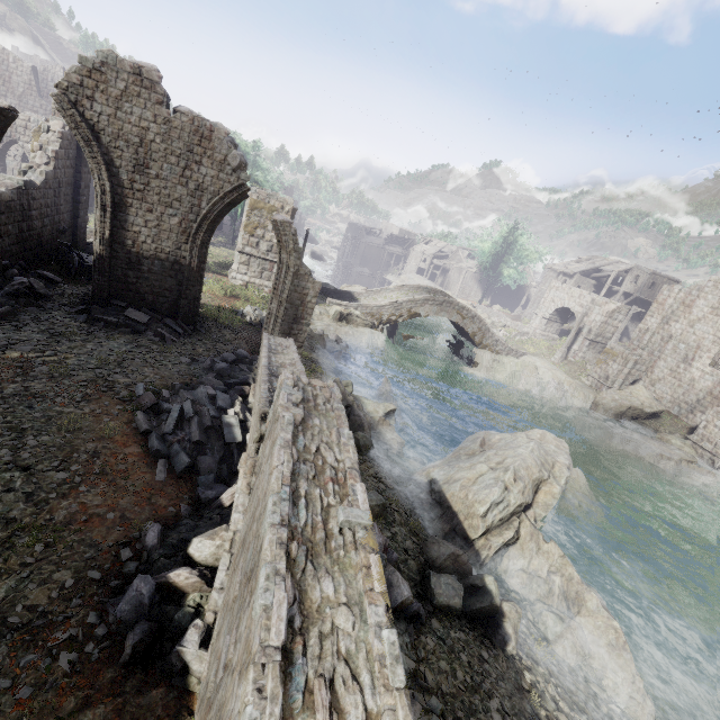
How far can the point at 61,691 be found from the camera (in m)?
3.48

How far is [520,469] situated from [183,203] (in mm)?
13408

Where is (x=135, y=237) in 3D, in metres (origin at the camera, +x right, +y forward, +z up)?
(-7.48, 11.99, 4.07)

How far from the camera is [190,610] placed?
4.38 meters

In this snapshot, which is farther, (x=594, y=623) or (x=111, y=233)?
(x=111, y=233)

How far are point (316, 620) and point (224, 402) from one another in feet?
24.2

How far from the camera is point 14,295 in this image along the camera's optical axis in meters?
11.4

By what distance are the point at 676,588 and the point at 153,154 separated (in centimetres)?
2282

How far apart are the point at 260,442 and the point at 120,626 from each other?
8.25ft

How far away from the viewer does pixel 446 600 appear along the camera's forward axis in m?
6.84

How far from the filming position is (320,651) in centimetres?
206

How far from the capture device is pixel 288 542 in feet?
8.48

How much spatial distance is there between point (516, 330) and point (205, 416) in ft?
135

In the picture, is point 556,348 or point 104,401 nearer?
point 104,401

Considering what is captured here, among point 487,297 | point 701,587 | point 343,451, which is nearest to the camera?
point 343,451

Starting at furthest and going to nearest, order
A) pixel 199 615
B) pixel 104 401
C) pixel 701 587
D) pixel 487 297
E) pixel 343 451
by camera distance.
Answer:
1. pixel 487 297
2. pixel 701 587
3. pixel 104 401
4. pixel 199 615
5. pixel 343 451

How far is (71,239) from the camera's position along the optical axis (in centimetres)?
1922

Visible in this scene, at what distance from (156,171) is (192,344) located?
5602mm

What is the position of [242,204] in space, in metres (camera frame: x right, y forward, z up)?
(-12.24, 37.47, 16.22)

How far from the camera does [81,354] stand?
31.3ft

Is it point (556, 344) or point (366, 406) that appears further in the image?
point (556, 344)

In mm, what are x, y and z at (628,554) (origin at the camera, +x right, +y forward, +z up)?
(10365, 13906, -7496)

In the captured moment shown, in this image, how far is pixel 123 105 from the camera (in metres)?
10.5
